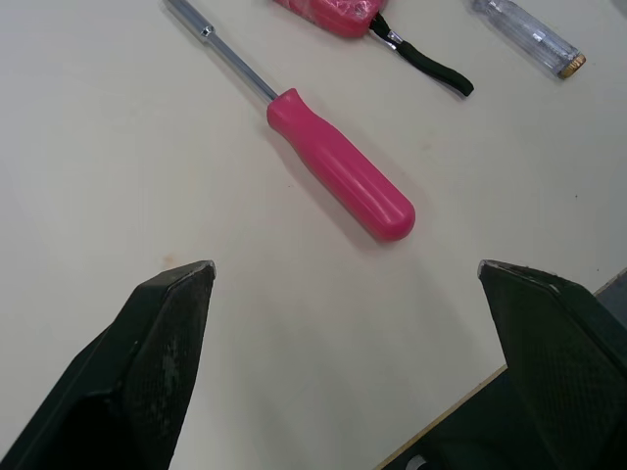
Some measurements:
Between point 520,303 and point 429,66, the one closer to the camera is point 520,303.
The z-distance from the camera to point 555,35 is twenty-three centimetres.
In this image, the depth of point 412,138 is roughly twenty centimetres.
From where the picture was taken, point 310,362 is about seventeen centimetres away.
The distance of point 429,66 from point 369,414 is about eighteen centimetres.
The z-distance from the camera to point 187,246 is eighteen centimetres.
